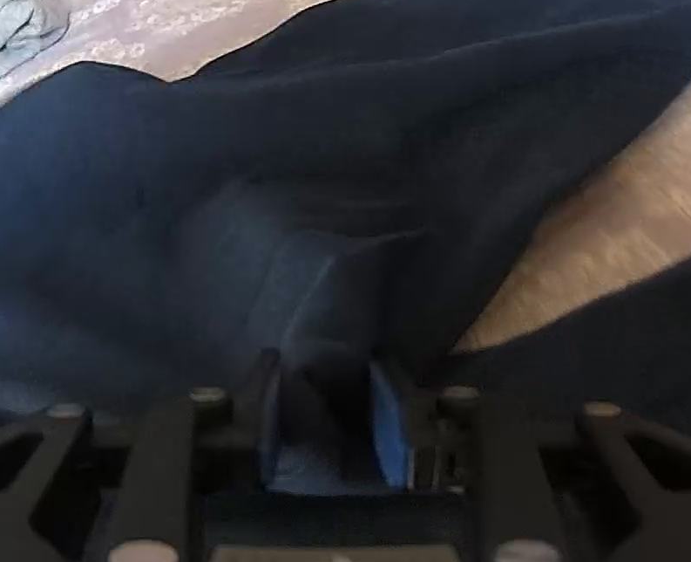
Q1. If you measured straight from point (380,140) to point (459,172) with a ruler, what would you get? Use mm.
A1. 30 millimeters

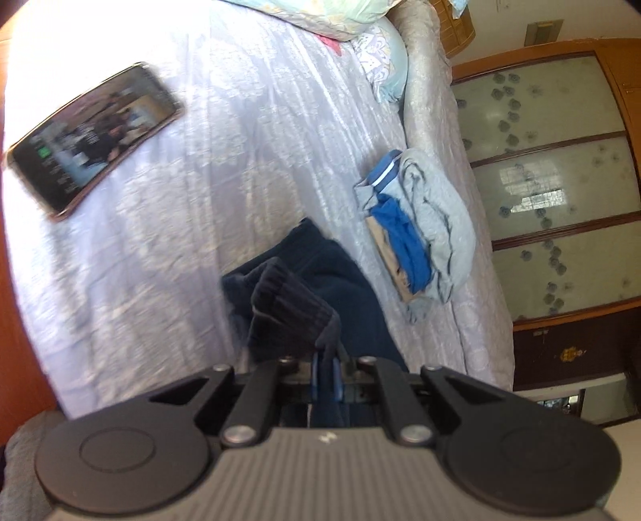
Q2. If you measured straight from point (119,145) to point (238,204) with a ruler, what would you get? Use mm.
A2. 142 millimeters

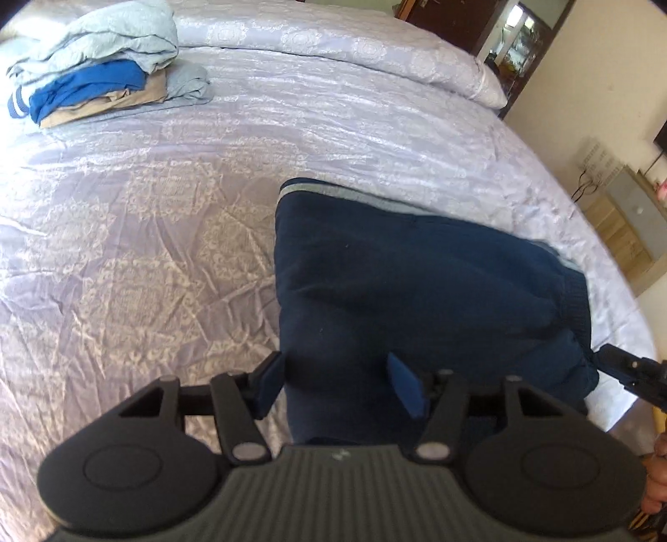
Q3. If you measured straight from point (322,185) to point (560,217) with a ruler, what would you get? Use mm.
A3. 611 millimeters

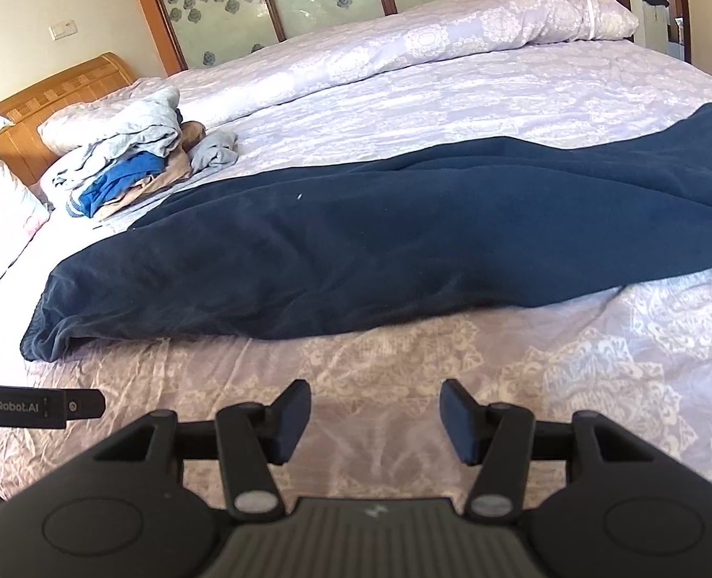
Q4. If you measured straight from point (241,15) to point (559,244) with a ruler, what would you get? Use mm.
A4. 2431 millimeters

